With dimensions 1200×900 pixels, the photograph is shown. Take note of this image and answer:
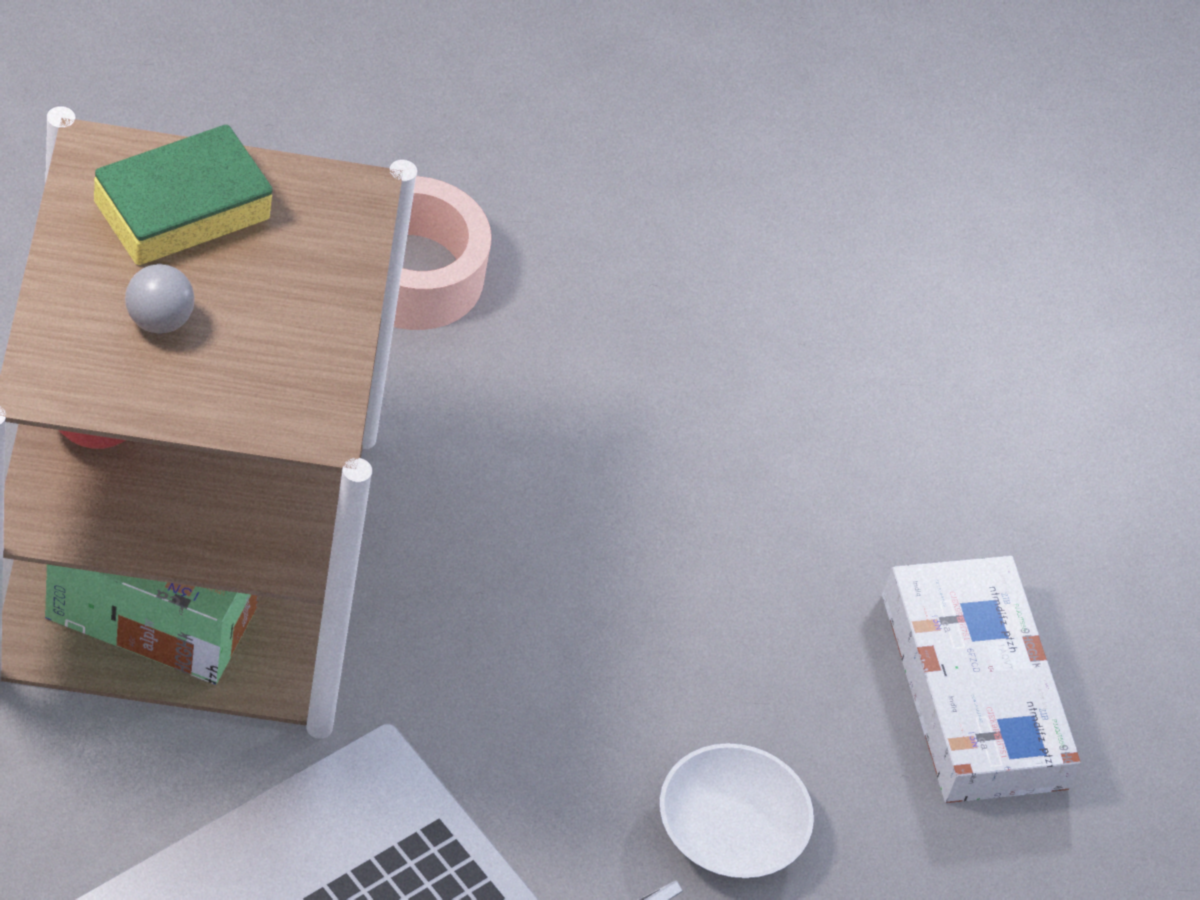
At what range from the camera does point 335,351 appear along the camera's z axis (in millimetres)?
2252

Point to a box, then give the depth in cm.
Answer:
[980, 679], 248.5 cm

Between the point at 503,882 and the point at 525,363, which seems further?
the point at 525,363

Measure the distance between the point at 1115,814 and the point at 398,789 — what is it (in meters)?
0.498

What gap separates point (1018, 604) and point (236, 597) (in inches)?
21.88

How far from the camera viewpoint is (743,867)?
240.0 cm

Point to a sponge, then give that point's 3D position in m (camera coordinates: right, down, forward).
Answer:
(182, 194), at (-0.265, -0.162, 2.272)

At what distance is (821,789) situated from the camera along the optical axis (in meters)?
2.456

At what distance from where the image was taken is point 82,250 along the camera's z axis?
2273mm

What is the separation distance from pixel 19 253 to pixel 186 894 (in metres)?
0.560

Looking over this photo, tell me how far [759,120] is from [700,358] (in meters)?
0.252

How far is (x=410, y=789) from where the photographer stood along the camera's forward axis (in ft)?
7.858

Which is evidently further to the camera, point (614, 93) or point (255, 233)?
point (614, 93)

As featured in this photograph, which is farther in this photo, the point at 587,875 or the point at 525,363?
the point at 525,363

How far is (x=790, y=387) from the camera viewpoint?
8.750 feet

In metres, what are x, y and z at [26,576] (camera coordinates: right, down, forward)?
(-0.394, 0.087, 2.463)

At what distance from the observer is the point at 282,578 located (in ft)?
7.602

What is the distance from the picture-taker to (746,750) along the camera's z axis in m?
2.440

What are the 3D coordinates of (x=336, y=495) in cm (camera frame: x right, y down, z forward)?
(-17.4, 3.0, 236.3)
